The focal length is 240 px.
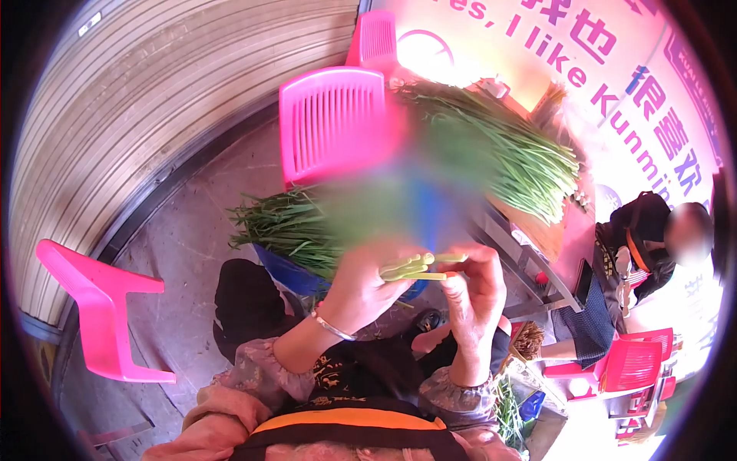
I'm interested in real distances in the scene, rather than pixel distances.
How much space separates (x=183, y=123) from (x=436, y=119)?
3.254ft

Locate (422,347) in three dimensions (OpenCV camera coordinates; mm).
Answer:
(171, 377, 669)

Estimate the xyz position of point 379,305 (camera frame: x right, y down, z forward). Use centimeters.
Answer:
(1.1, 7.5, 22.2)

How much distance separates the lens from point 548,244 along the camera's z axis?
48.4cm

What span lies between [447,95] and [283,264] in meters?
0.638

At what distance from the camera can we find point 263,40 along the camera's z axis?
701mm

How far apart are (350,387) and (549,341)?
1107 millimetres

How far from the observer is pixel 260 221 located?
542 millimetres

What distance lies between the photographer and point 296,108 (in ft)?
1.564

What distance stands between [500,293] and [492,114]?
1.674 ft

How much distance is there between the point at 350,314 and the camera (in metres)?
0.220

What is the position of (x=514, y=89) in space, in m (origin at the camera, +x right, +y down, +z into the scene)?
(0.687, -0.655, 0.816)

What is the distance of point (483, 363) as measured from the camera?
0.738ft

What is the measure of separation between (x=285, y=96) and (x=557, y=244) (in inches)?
30.29

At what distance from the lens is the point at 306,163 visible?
62.4 centimetres

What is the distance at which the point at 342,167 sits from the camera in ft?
2.080

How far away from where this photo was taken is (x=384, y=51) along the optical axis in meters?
0.996

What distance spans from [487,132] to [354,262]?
0.460 meters
